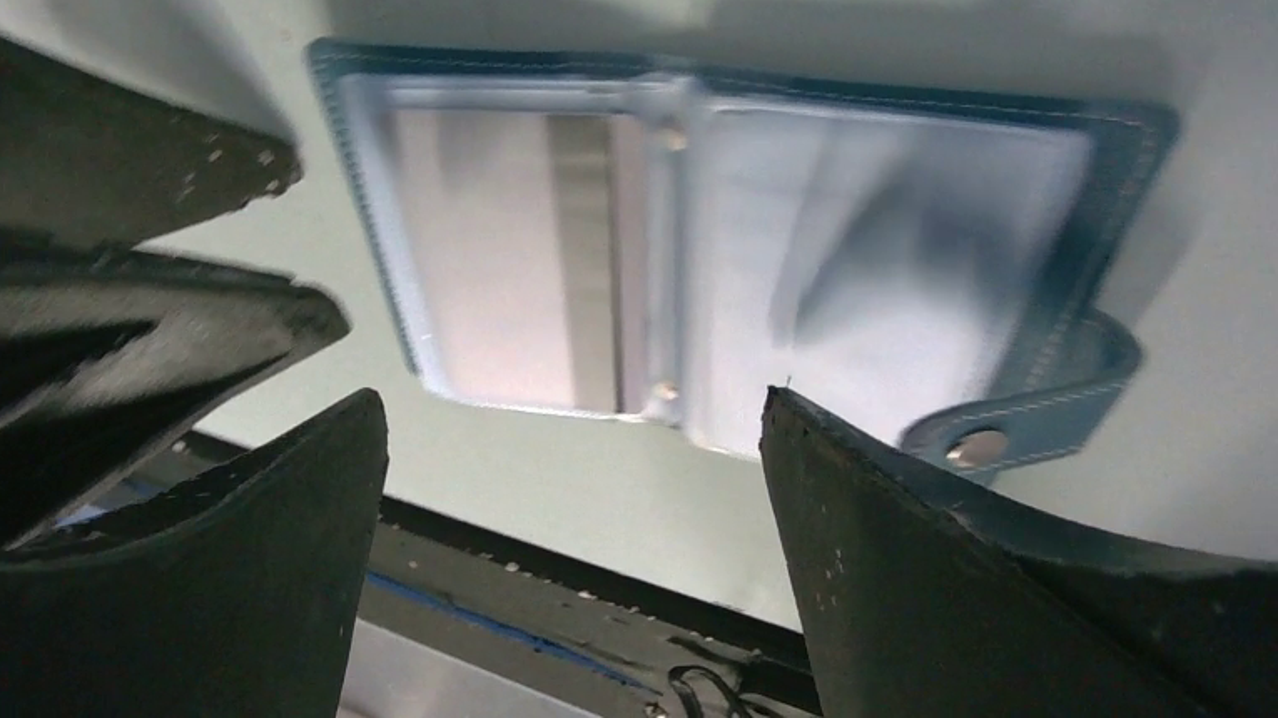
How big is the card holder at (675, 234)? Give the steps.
Real span ≈ 15.3 cm
Opposite edges: (366, 224), (1095, 294)
Span in the image = √((1095 - 366)² + (294 - 224)²) = 732 px
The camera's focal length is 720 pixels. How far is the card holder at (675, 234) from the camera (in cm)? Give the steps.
Depth = focal length × real span / span in the image = 720 × 15.3 / 732 = 15.0 cm
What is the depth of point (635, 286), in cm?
16.3
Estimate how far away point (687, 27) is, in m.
0.13
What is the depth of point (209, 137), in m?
0.17
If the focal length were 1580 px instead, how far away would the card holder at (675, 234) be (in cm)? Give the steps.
Depth = focal length × real span / span in the image = 1580 × 15.3 / 732 = 33.0 cm
